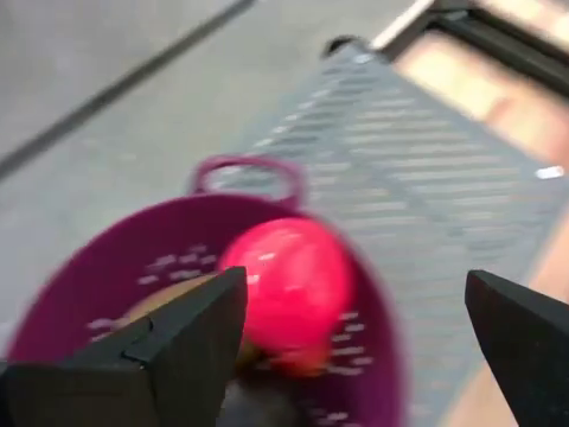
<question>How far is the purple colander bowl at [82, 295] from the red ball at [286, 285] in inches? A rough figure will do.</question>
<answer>4 in</answer>
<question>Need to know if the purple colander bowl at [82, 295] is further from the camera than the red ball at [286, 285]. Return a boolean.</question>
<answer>true</answer>
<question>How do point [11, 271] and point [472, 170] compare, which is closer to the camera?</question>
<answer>point [472, 170]</answer>
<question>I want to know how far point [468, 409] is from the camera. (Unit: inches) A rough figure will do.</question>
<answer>12 in</answer>
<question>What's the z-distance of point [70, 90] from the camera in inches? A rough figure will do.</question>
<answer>65 in</answer>
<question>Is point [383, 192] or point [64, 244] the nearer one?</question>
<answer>point [383, 192]</answer>
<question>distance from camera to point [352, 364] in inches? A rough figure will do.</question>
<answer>6 in</answer>
